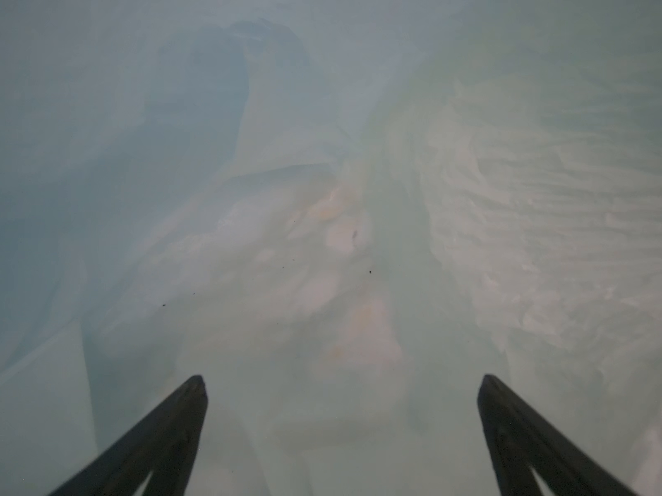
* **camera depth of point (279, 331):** 217 mm
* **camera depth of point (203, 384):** 101 mm
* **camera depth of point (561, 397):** 154 mm
